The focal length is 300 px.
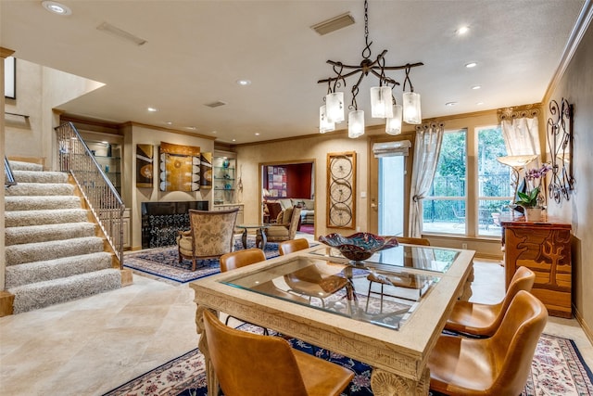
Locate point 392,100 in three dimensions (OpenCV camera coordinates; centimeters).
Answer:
(67, -68, 206)

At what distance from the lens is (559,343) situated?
2.38 meters

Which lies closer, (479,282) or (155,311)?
(155,311)

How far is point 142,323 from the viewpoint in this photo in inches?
107

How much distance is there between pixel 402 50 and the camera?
2973 mm

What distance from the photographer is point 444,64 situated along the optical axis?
10.8 ft

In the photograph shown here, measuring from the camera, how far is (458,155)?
5.51m

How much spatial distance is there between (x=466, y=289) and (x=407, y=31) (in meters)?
2.25

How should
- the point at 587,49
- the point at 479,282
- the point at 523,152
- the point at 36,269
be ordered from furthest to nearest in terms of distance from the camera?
the point at 523,152 → the point at 479,282 → the point at 36,269 → the point at 587,49

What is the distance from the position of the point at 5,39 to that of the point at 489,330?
4.61 meters

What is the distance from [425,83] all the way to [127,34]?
346cm

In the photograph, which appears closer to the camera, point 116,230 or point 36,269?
point 36,269

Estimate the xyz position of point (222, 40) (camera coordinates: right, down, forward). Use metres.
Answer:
(-0.69, -1.48, 2.79)

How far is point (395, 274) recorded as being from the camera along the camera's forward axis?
1800 millimetres

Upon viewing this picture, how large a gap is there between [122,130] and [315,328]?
666 centimetres

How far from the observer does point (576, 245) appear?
2.87 meters

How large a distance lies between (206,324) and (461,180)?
5638 mm

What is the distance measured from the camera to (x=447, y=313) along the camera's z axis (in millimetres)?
1250

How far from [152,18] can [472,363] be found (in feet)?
10.5

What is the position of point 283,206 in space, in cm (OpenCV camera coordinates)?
(-46, 29, 1016)

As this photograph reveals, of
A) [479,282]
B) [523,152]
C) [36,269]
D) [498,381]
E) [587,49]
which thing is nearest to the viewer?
[498,381]

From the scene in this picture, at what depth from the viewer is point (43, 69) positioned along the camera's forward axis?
5578 mm

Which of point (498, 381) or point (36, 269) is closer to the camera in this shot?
point (498, 381)
